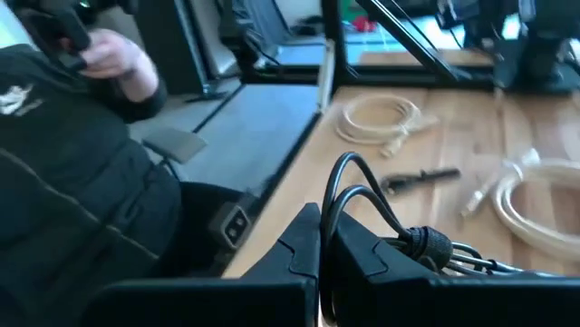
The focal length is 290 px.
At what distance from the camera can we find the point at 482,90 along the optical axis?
553 millimetres

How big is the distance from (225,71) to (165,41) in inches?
28.42

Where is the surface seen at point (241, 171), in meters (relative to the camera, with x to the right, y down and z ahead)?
(-0.337, 0.045, 1.827)

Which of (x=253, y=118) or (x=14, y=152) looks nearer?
(x=14, y=152)

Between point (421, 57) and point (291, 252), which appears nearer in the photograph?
point (291, 252)

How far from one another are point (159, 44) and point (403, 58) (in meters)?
2.56

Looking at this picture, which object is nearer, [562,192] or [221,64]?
[562,192]

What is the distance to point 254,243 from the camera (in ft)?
1.33

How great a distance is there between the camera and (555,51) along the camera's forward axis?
47.3cm

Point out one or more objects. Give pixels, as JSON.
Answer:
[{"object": "black USB cable", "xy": [398, 238]}]

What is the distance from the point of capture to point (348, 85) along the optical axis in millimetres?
667

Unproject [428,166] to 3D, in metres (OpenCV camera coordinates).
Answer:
(0.202, 0.004, 0.443)

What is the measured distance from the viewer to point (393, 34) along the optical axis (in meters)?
0.56

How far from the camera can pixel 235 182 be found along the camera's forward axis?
1760 millimetres

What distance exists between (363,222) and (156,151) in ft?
2.07

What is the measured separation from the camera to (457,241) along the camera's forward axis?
13.66 inches

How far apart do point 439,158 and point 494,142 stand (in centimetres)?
9.0

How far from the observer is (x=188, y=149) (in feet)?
2.45
